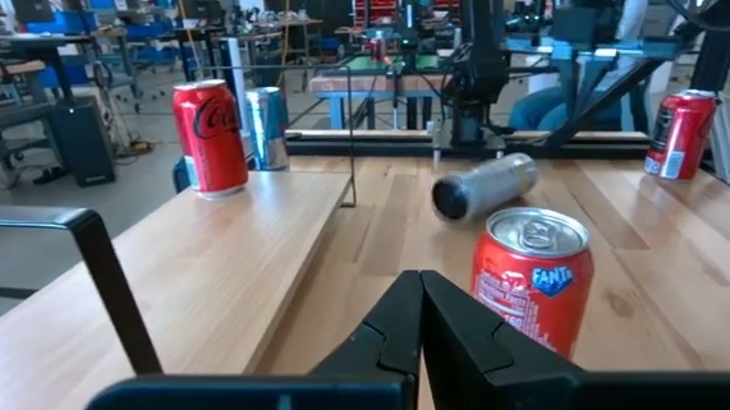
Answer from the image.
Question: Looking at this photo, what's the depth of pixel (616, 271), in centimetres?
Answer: 39.1cm.

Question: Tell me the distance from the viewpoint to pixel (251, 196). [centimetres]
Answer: The camera is 49.2cm from pixel (251, 196).

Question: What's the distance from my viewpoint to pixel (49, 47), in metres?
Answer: Estimated at 3.363m.

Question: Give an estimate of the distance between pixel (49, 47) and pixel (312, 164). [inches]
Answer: Best guess: 146.6in.

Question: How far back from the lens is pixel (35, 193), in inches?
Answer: About 120.4in.

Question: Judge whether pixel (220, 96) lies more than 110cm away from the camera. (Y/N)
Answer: N

